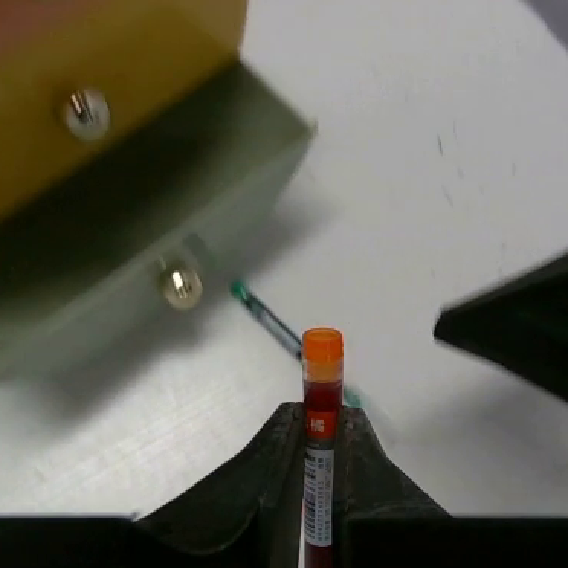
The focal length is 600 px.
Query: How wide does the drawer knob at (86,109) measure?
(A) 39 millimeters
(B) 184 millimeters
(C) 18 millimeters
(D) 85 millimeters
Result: C
